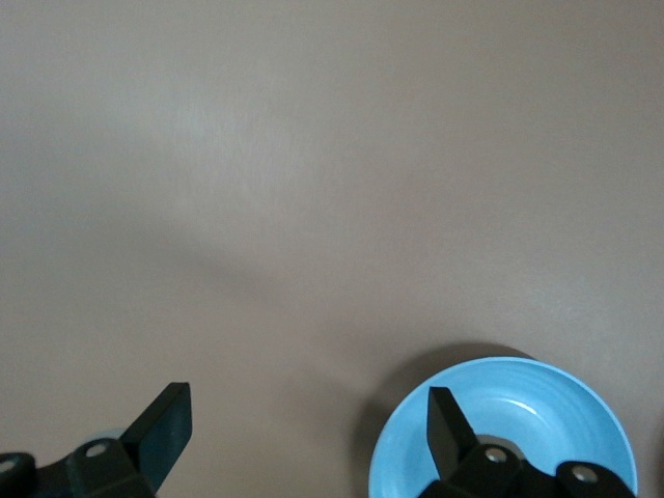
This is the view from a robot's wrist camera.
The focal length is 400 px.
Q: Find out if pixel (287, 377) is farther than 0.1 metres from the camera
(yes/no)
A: yes
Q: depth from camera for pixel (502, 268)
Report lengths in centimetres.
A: It's 31.9 centimetres away.
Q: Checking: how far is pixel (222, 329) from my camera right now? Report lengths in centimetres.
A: Roughly 32.4 centimetres from the viewpoint.
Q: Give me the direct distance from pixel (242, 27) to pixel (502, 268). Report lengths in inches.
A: About 11.1 inches.
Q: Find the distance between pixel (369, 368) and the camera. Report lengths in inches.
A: I'd estimate 12.7 inches.
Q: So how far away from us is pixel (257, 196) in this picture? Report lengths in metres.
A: It's roughly 0.321 metres from the lens.
